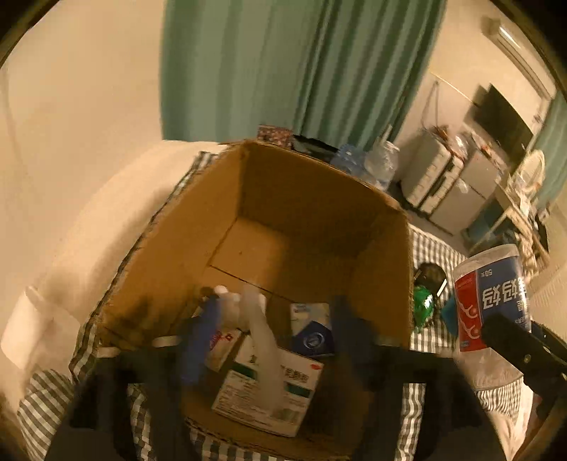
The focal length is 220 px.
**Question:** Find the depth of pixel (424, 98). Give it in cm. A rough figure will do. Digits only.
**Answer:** 114

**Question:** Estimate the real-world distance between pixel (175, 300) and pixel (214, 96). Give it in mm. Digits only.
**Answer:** 686

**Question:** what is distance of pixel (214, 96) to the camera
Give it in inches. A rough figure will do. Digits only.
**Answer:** 23

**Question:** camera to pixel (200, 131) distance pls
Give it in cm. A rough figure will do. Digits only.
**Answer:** 64

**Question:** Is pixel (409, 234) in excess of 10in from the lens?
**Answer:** no

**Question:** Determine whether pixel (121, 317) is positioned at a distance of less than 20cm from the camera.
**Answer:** yes

